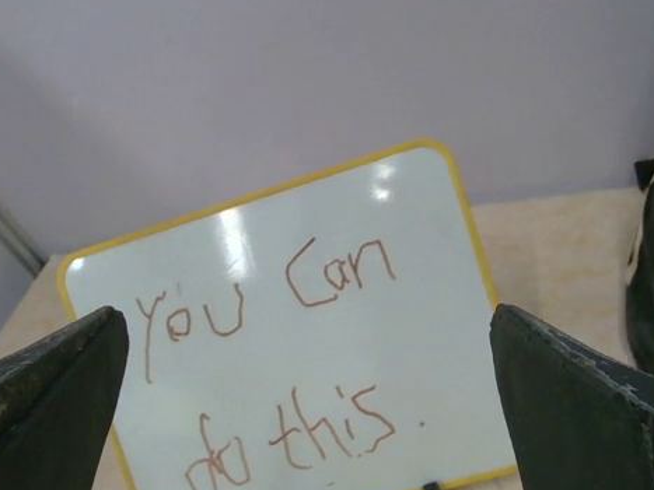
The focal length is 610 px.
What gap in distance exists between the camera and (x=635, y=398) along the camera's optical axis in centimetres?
9.2

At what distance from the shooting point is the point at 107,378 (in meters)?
0.133

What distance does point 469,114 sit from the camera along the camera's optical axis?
2.311 feet

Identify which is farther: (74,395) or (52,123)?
(52,123)

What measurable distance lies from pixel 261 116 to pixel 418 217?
35.1 cm

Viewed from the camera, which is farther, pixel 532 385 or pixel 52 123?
pixel 52 123

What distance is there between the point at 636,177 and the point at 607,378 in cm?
70.7

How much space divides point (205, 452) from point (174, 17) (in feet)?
1.556

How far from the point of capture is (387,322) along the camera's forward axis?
0.491 meters

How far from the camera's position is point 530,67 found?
653mm

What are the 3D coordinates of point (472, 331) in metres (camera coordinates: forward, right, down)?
(0.482, 0.116, 0.068)

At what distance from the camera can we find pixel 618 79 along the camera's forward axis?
64.4 centimetres

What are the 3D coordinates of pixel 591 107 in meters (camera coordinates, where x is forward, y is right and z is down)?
(0.672, 0.296, -0.154)

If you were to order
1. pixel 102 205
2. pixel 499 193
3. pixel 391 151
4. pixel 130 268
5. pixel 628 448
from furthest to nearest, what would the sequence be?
pixel 102 205 → pixel 499 193 → pixel 130 268 → pixel 391 151 → pixel 628 448

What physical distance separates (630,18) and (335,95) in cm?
32.2

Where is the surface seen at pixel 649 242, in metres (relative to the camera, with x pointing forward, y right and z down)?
(0.543, 0.290, -0.002)

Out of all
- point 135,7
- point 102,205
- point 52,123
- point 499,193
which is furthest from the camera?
point 102,205

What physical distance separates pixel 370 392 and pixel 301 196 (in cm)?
17.0

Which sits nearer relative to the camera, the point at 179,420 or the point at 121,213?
the point at 179,420

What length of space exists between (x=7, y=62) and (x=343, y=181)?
54.8 cm

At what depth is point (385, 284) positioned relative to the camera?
0.487 m

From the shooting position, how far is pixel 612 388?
0.313 feet

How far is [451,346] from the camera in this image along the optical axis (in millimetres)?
486
